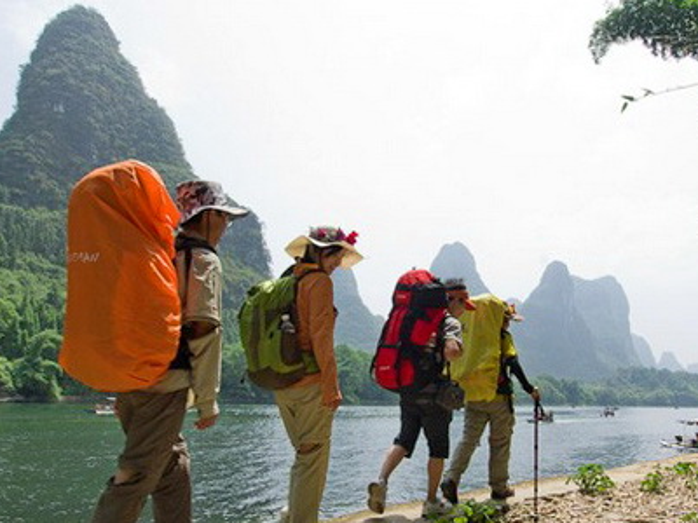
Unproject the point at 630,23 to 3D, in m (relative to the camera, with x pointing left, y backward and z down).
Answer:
(-8.55, -20.17, -7.24)

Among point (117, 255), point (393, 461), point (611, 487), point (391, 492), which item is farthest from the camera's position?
point (391, 492)

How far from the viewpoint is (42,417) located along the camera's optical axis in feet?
148

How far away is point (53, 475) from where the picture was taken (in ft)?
60.9

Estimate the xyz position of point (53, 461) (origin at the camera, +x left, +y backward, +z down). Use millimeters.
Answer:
(9984, -21794, 6738)

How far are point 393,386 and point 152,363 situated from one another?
260 cm

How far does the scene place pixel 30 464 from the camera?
20.7 meters

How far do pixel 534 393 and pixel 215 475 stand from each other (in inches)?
614

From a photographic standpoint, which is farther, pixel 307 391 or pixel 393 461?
pixel 393 461

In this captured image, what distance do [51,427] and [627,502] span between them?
36742 millimetres

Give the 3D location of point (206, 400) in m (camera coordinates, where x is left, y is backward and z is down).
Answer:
(0.71, -3.22, 0.69)

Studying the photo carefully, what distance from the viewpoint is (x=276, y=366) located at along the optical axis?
4.07m

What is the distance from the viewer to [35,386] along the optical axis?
71.1m

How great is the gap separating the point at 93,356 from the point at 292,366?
1345 mm

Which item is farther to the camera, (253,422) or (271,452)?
(253,422)

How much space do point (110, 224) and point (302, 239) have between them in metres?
1.61

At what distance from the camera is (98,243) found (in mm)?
3076

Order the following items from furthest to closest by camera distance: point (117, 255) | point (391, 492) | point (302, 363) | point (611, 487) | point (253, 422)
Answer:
point (253, 422) → point (391, 492) → point (611, 487) → point (302, 363) → point (117, 255)

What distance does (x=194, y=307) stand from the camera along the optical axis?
3.31 meters

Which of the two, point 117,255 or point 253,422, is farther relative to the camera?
point 253,422

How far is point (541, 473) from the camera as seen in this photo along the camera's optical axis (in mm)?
23729

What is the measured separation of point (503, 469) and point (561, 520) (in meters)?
1.16

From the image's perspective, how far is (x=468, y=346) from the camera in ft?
20.3
